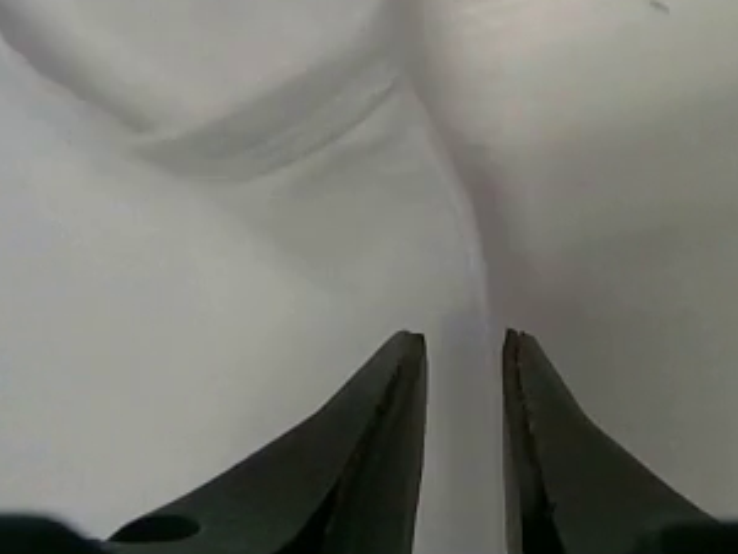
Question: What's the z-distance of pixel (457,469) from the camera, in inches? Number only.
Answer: 7.8

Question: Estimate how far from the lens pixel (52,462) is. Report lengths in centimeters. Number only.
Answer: 21.0

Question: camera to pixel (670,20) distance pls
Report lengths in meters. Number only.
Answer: 0.173

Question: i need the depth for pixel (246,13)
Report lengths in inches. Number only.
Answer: 7.0

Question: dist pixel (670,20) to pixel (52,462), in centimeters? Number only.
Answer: 15.3

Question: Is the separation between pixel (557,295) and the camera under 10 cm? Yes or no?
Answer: no

